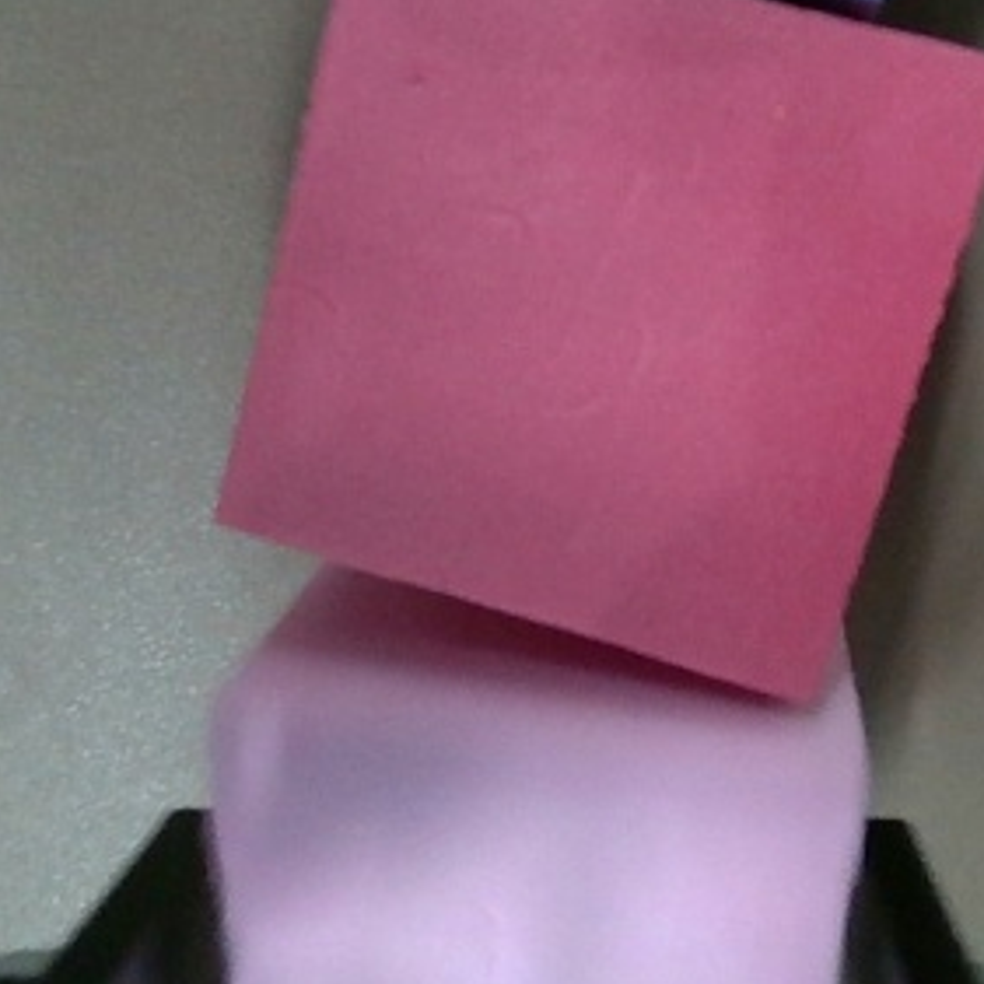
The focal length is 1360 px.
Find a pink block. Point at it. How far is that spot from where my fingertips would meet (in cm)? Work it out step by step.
Where the fingertips would meet: pixel (538, 913), depth ≈ 16.4 cm
Pink block: pixel (625, 243), depth ≈ 12.1 cm
Forward = object depth - fingertip depth = 12.1 - 16.4 = -4.3 cm
Right of the fingertips ≈ 1.0 cm
Down from the fingertips ≈ -7.6 cm
Distance = √(forward² + right² + down²) = √((-4.3)² + 1.0² + (-7.6)²) = 8.8 cm
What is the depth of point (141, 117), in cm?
17.5
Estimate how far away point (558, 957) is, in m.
0.131
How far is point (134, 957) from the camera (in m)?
0.125
